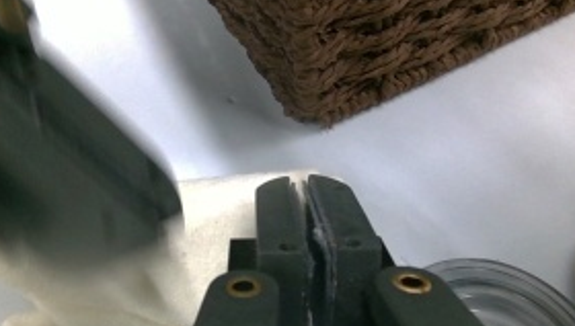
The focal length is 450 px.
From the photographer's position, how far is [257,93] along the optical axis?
17.4 centimetres

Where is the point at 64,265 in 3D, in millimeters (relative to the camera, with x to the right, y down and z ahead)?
(-41, 19, 78)

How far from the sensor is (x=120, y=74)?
0.185 m

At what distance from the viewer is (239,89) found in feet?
0.578

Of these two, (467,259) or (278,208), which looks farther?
(467,259)

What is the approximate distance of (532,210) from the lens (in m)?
0.141

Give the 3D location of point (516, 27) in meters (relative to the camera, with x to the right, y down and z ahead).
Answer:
(0.084, -0.050, 0.173)

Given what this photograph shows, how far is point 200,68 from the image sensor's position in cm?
18.4

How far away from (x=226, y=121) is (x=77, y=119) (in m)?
0.097

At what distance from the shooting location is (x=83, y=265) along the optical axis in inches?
3.06

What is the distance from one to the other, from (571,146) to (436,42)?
5.6 centimetres

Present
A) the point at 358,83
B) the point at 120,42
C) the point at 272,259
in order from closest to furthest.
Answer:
the point at 272,259 < the point at 358,83 < the point at 120,42

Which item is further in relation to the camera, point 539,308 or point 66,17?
point 66,17

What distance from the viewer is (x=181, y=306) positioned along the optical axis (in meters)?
0.099

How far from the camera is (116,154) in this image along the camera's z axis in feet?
0.244

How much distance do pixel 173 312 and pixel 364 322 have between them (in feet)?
0.161

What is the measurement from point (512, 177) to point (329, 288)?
0.101 meters

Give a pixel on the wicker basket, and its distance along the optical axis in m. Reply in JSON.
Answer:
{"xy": [401, 13], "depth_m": 0.139}
